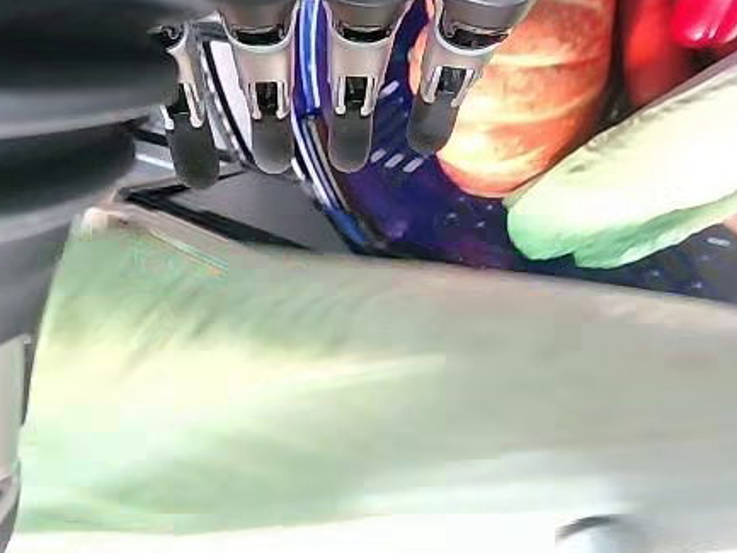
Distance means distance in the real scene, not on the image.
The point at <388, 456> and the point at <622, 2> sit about 39.5 cm from each other.
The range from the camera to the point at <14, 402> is 6.5 cm.
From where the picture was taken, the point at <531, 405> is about 15.3 cm away.
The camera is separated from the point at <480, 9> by 9.9 cm.
